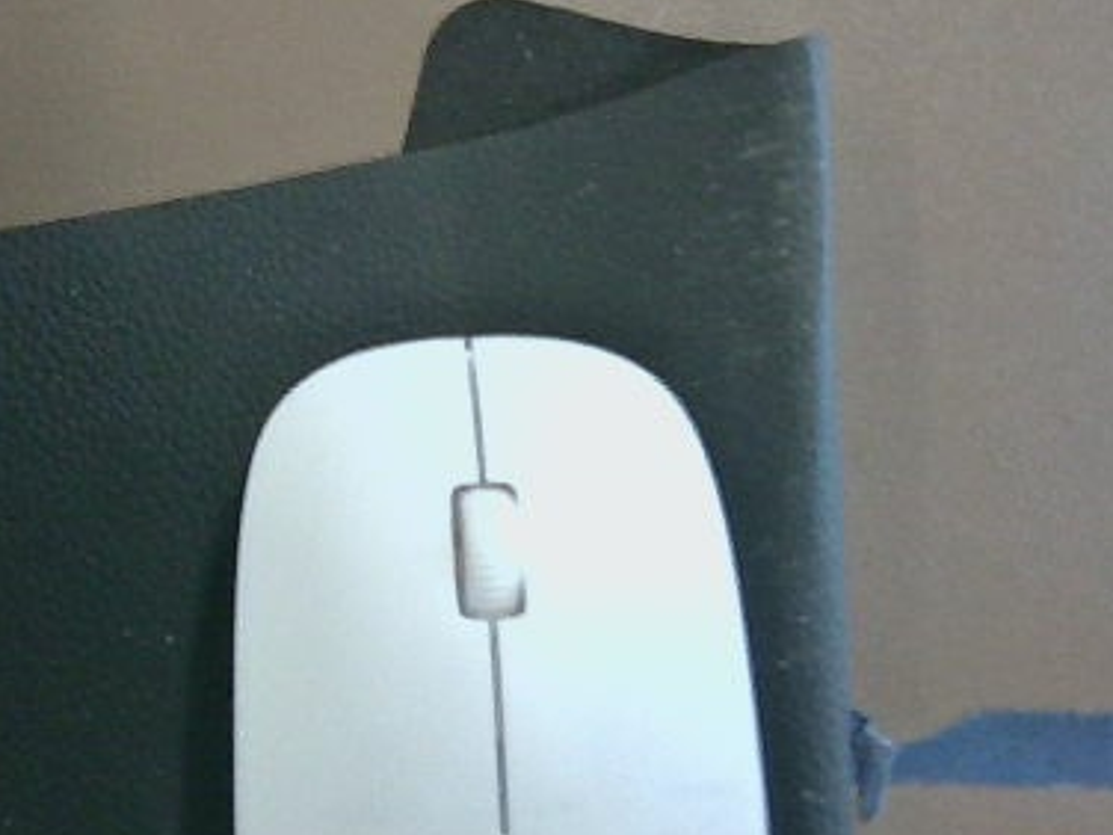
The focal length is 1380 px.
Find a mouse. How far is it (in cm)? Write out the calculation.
Position in the image: (498, 771)
Edge pixels: (235, 686), (750, 686)
Apparent span = 750 - 235 = 515 px
Physical span ≈ 6.0 cm
Distance from the camera = focal length · physical span / apparent span = 1380 · 6.0 / 515 = 16.1 cm
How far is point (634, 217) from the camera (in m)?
0.185
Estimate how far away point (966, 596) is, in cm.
18.4
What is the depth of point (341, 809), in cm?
15.7
